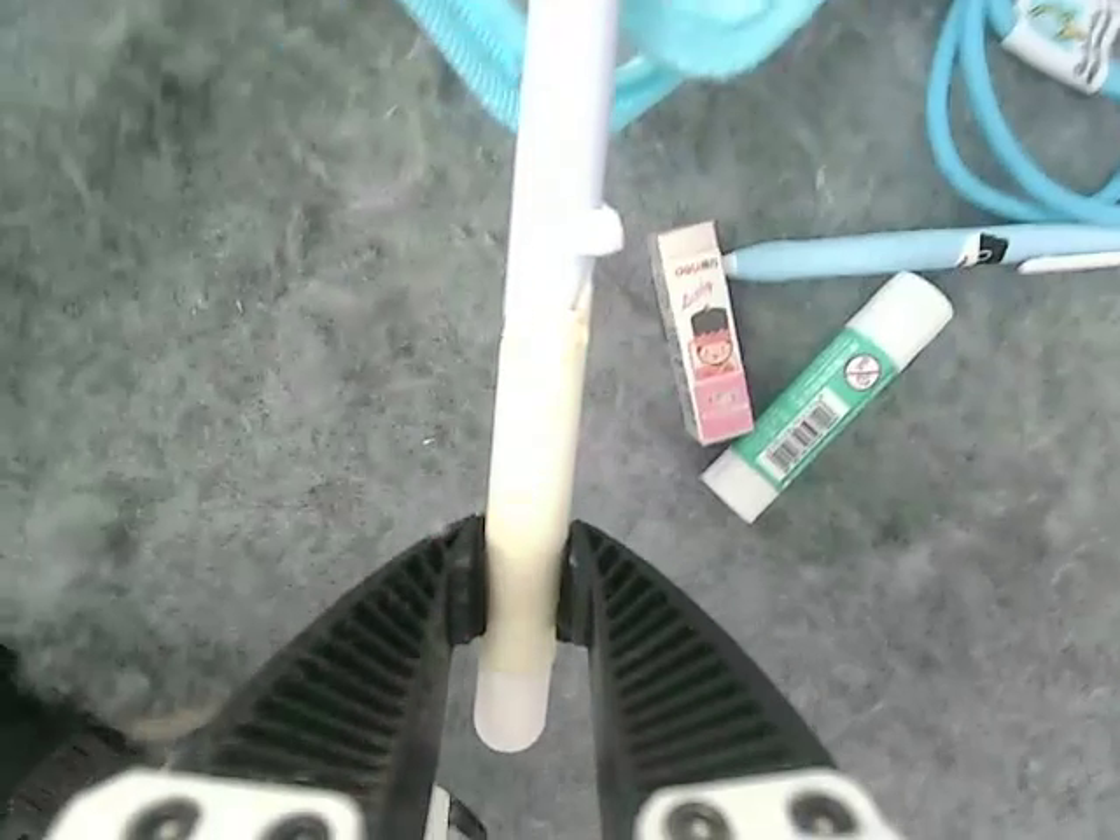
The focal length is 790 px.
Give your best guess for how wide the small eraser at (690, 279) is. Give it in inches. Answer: I'd estimate 0.7 in.
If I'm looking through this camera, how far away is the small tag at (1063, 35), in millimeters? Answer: About 224 mm.
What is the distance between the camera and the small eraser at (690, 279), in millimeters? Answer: It's about 213 mm away.
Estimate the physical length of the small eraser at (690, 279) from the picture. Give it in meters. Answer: Somewhere around 0.059 m.
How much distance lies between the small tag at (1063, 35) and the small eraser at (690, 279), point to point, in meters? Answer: Just about 0.130 m.
